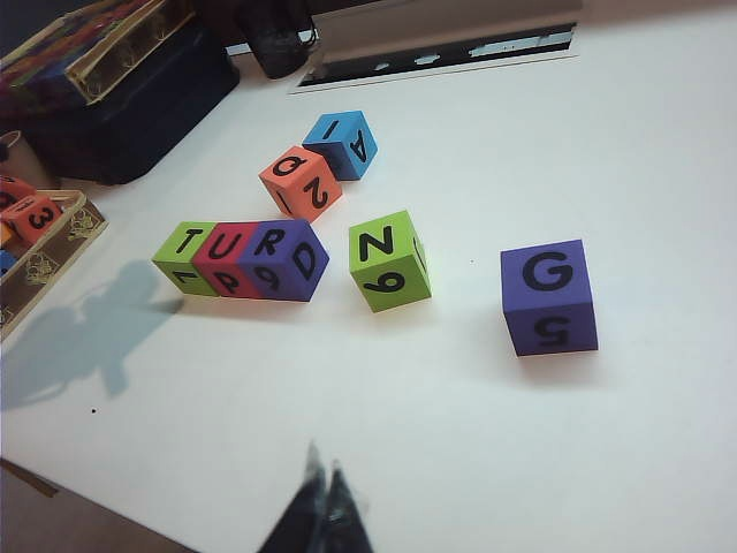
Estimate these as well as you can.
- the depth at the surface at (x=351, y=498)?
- 0.325 metres
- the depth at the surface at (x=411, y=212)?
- 0.485 metres
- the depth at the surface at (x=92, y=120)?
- 0.694 metres
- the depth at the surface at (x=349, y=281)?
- 0.453 metres
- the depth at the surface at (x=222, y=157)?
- 0.694 metres
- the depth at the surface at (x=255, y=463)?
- 0.366 metres
